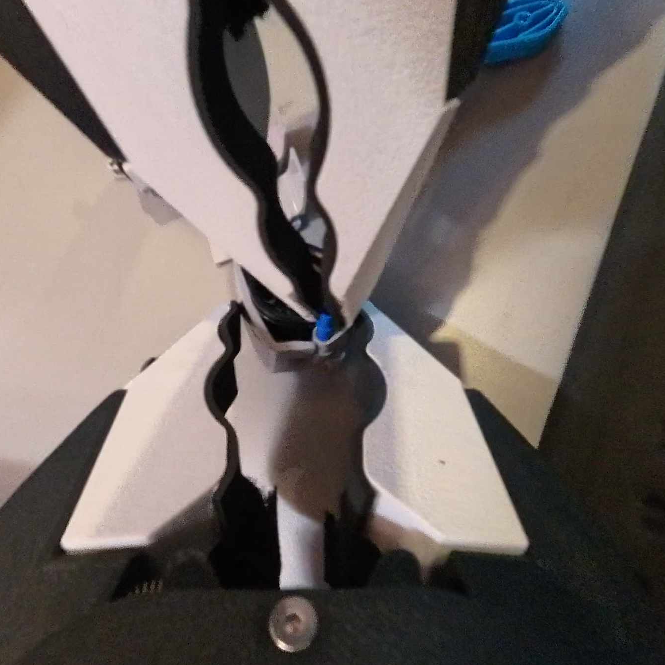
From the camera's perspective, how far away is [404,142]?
0.071m

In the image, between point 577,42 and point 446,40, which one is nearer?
point 446,40

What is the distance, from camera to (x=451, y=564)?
0.061 meters

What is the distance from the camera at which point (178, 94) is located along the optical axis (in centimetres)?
6.5

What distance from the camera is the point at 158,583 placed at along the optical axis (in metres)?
0.062

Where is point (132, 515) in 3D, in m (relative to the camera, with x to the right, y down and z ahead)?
(-0.033, 0.030, 0.062)

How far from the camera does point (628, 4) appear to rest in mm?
190

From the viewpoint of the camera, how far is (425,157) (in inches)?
2.96

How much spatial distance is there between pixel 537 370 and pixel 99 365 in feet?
0.603

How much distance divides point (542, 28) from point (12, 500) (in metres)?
0.245

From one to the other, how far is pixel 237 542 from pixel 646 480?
0.131 meters

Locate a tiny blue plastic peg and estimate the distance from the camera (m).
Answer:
[323,326], 0.119 m

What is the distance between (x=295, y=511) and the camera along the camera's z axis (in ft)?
0.479

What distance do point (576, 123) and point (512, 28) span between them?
5.1 cm

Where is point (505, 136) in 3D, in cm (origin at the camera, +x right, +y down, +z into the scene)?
(7.2, -8.2, 18.0)

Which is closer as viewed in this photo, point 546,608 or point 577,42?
point 546,608

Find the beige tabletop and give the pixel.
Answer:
[28,282]

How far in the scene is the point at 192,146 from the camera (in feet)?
0.234
